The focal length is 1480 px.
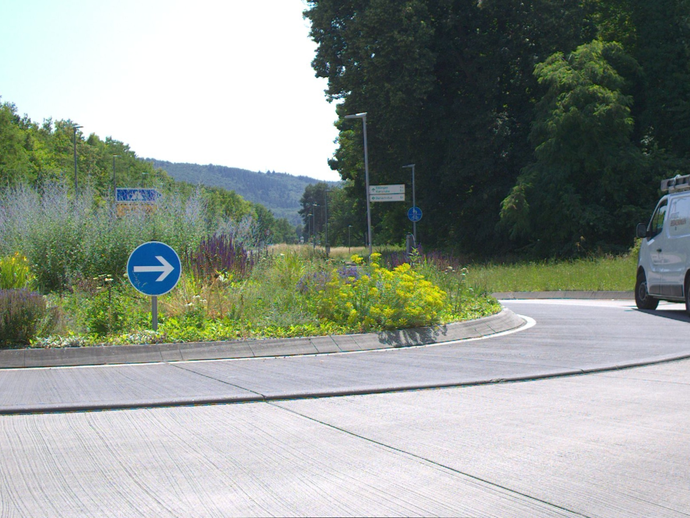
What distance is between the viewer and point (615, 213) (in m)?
53.6

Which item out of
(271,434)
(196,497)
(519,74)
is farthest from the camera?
(519,74)

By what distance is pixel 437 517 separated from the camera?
25.4ft

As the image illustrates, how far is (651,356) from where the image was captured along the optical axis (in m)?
15.3

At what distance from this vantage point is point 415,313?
16.8 m

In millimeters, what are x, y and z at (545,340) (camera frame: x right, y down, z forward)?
(2370, 958, 17503)

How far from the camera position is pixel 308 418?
11.4 m

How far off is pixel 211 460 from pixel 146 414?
85.5 inches

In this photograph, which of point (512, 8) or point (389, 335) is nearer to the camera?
point (389, 335)

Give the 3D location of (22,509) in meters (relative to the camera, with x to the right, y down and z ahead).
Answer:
(-1.75, 1.35, 8.03)

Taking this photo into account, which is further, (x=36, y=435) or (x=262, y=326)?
(x=262, y=326)

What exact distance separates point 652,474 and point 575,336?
9169 mm

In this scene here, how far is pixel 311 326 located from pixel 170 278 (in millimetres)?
1634

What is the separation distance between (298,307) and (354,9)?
48408mm

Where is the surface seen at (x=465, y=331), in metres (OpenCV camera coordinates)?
(1.43, 0.85, 17.53)

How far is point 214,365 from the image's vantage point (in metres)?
14.8

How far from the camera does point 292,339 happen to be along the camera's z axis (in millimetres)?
15784

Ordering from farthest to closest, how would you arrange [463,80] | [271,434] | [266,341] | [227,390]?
[463,80], [266,341], [227,390], [271,434]

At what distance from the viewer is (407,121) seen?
61.6 meters

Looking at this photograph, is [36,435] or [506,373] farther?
[506,373]

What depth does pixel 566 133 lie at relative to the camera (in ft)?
179

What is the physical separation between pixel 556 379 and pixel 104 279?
24.0ft

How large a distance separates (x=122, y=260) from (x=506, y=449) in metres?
10.6
